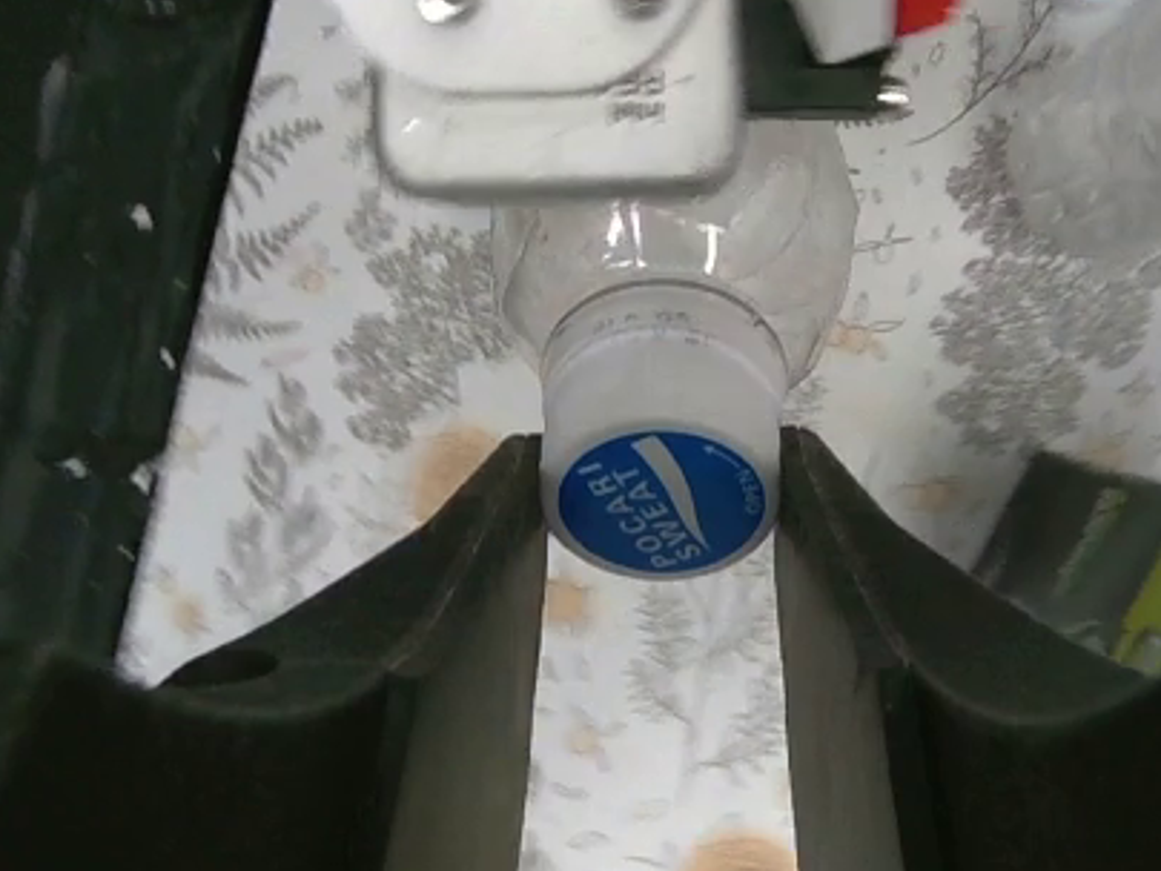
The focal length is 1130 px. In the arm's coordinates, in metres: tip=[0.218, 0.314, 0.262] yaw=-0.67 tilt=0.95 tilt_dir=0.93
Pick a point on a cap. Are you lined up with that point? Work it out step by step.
Cap: pixel (663, 373)
Going straight down, the gripper lands at: (697, 422)
Error right in the picture ≈ 0.001 m
Error up in the picture ≈ 0.010 m
Picture right, in the arm's axes = (cos(yaw), sin(yaw)) = (cos(-0.67), sin(-0.67)) = (0.784, -0.621)
Picture up, in the arm's axes = (-sin(yaw), cos(yaw)) = (0.621, 0.784)
Move = error right · picture right + error up · picture up = 0.001 · (0.784, -0.621) + 0.010 · (0.621, 0.784) = (0.007, 0.007) m
Target = tip + move = (0.218, 0.314) + (0.007, 0.007) = (0.225, 0.321) m
Distance to move = √(0.007² + 0.007²) = 0.010 m
Lined up (within 0.02 m)? 0.010 < 0.02, so yes
